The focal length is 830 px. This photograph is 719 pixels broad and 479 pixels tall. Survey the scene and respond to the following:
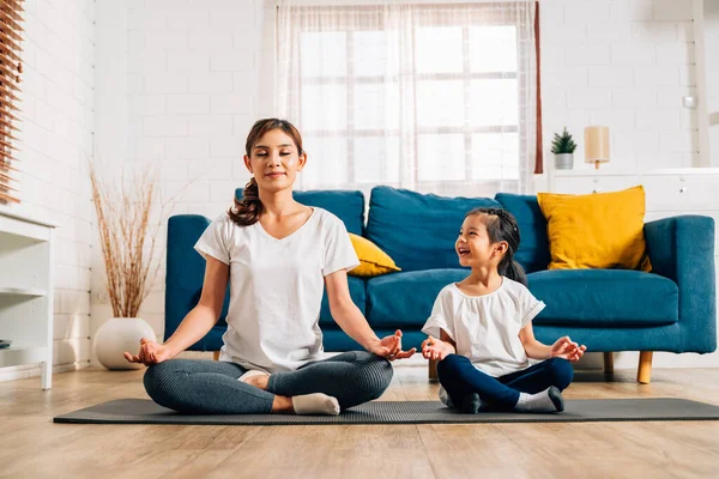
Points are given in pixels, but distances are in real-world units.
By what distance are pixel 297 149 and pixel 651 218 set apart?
270 centimetres

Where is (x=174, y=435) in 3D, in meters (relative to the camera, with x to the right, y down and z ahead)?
(-0.40, 0.42, 1.78)

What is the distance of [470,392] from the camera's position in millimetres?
2168

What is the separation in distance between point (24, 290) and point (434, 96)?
306 centimetres

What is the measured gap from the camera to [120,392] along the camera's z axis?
9.82ft

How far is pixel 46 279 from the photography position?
3209 mm

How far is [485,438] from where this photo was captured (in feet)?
5.64

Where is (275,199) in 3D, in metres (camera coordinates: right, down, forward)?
(-0.23, -0.11, 2.27)

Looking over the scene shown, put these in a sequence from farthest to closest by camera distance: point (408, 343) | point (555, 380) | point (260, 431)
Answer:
point (408, 343)
point (555, 380)
point (260, 431)

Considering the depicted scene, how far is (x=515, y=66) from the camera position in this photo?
5305 mm

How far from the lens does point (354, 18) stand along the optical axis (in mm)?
5309

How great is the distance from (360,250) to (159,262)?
6.15 ft

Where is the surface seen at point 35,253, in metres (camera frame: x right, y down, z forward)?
(-1.27, 0.05, 3.24)

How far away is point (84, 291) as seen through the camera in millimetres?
4730

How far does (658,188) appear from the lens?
4449 mm

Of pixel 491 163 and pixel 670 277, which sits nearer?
pixel 670 277

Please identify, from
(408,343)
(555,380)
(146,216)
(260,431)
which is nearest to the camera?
(260,431)

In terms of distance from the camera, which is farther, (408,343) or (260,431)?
(408,343)

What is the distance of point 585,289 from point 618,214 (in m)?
0.62

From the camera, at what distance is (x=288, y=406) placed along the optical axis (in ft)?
6.91

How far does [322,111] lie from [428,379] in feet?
7.35

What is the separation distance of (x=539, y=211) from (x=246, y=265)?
7.43 feet

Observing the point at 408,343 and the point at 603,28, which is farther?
the point at 603,28
